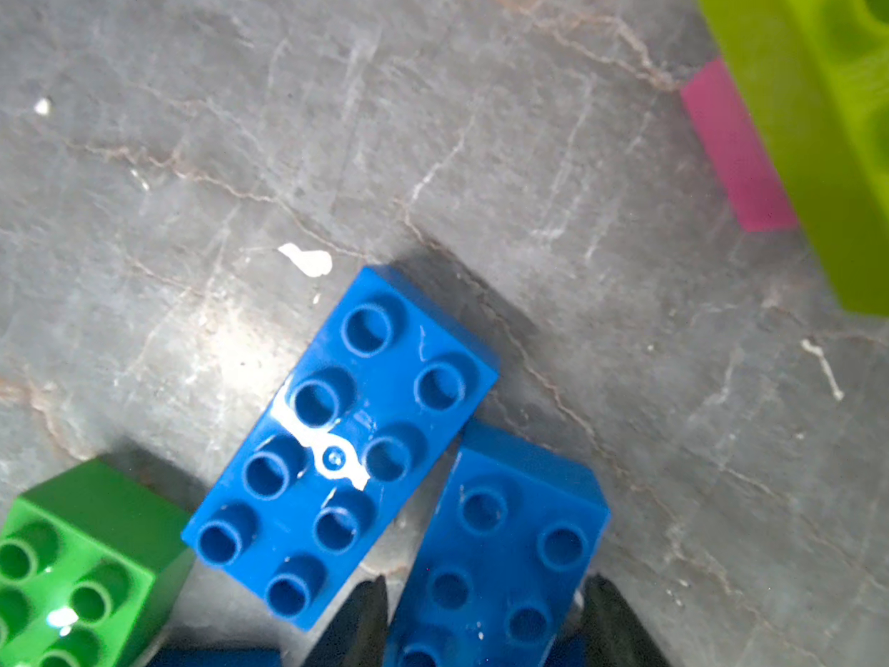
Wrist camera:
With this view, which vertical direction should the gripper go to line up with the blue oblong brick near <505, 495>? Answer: Up.
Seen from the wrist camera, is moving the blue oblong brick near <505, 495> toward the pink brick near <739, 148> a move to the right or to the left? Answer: Right.
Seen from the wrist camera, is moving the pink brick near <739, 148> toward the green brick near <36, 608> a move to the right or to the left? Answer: Left.
